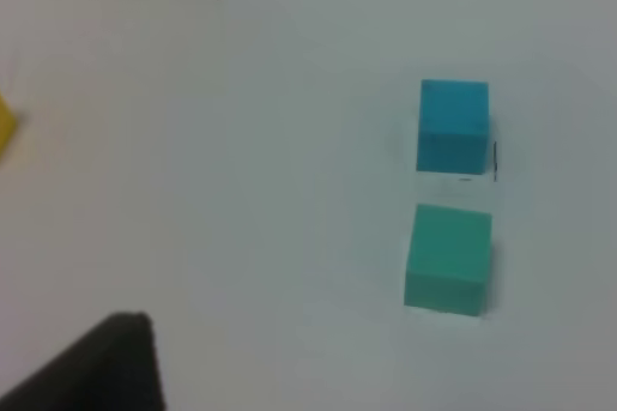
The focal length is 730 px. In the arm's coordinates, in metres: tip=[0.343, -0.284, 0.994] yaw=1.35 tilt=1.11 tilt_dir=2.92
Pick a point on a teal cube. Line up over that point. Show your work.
Teal cube: at (449, 259)
Where the gripper would land: below the picture
Offset right in the picture ≈ 0.040 m
Offset up in the picture ≈ 0.143 m
Picture right, in the arm's axes = (cos(yaw), sin(yaw)) = (cos(1.35), sin(1.35)) = (0.219, 0.976)
Picture up, in the arm's axes = (-sin(yaw), cos(yaw)) = (-0.976, 0.219)
Move = offset right * picture right + offset up * picture up = 0.040 * (0.219, 0.976) + 0.143 * (-0.976, 0.219) = (-0.131, 0.070) m
New position = tip + move = (0.343, -0.284) + (-0.131, 0.070) = (0.212, -0.214) m
Distance to move = sqrt((-0.131)^2 + 0.070^2) = 0.149 m
Lined up before moving (within 0.02 m)? 0.149 >= 0.02, so no
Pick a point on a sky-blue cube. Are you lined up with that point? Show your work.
Sky-blue cube: at (453, 124)
Where the gripper would land: below the picture
Offset right in the picture ≈ 0.048 m
Offset up in the picture ≈ 0.230 m
Picture right, in the arm's axes = (cos(yaw), sin(yaw)) = (cos(1.35), sin(1.35)) = (0.219, 0.976)
Picture up, in the arm's axes = (-sin(yaw), cos(yaw)) = (-0.976, 0.219)
Move = offset right * picture right + offset up * picture up = 0.048 * (0.219, 0.976) + 0.230 * (-0.976, 0.219) = (-0.214, 0.097) m
New position = tip + move = (0.343, -0.284) + (-0.214, 0.097) = (0.129, -0.187) m
Distance to move = sqrt((-0.214)^2 + 0.097^2) = 0.235 m
Lined up (within 0.02 m)? 0.235 >= 0.02, so no
